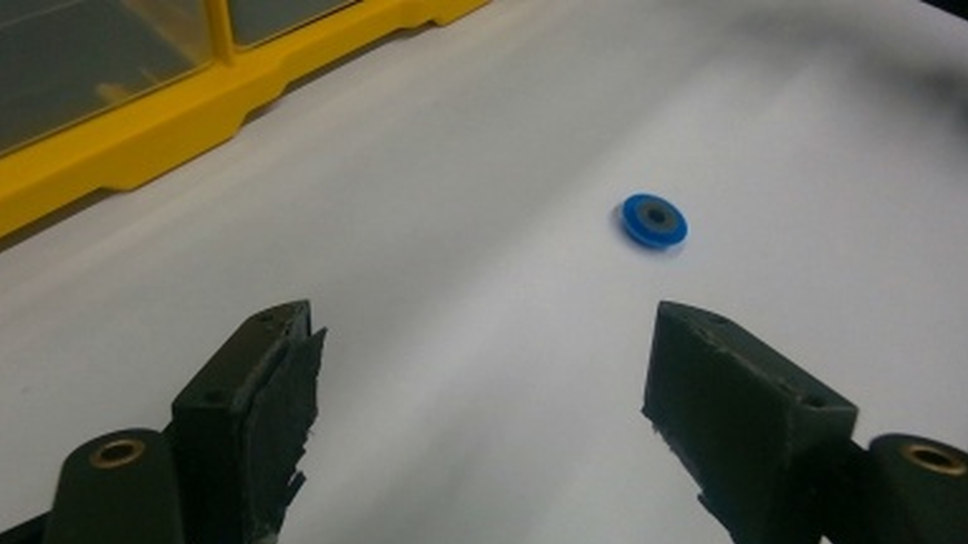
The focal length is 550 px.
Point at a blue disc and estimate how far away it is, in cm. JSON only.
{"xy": [655, 223], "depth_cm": 23.5}
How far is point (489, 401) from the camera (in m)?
0.186
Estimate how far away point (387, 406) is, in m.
0.180
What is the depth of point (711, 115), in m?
0.300
